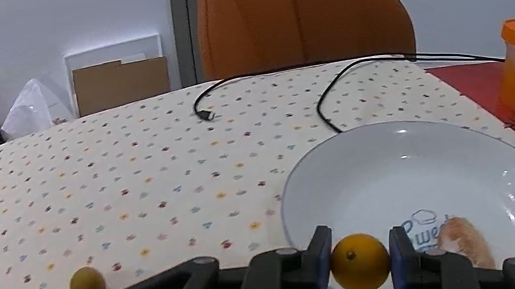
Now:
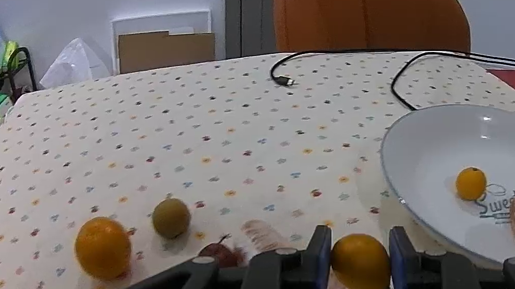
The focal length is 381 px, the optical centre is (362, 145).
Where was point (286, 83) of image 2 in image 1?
[208, 118]
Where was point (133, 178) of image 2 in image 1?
[59, 243]
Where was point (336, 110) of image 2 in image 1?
[255, 142]
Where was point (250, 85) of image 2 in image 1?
[172, 124]
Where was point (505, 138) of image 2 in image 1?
[436, 154]
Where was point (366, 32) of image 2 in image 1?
[302, 43]
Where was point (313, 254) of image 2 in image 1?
on the gripper
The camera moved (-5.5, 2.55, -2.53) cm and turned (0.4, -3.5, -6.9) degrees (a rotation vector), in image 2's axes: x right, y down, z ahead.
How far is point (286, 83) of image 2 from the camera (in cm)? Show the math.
In image 1: (208, 118)
Lens distortion: too large to triangulate
Depth ≈ 44.3 cm
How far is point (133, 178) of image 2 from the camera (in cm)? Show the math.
In image 1: (59, 243)
Lens distortion: too large to triangulate
Depth ≈ 27.3 cm
